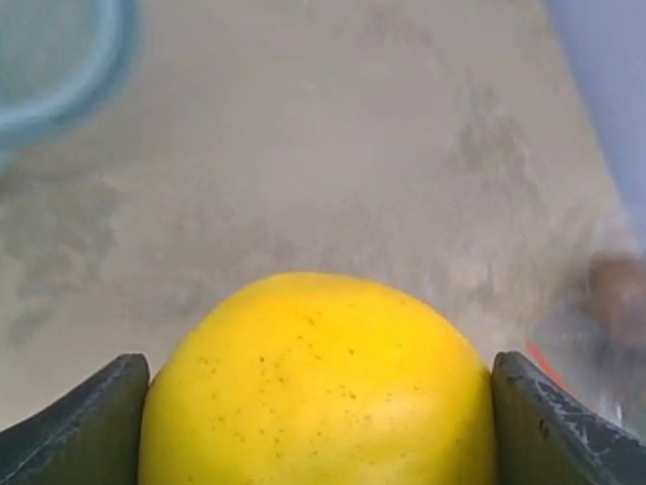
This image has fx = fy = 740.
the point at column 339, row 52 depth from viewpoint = 24.1 in
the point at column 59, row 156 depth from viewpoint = 19.0 in
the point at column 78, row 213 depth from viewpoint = 18.9 in
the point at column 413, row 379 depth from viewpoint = 4.9 in
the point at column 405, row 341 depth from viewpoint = 5.1 in
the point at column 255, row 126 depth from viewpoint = 21.9 in
